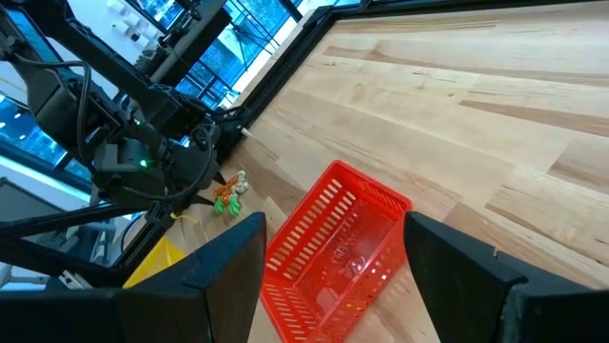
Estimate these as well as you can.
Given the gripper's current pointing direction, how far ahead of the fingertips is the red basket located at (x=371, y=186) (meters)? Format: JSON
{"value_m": 0.166}
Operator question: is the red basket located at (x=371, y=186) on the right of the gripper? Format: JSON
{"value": true}
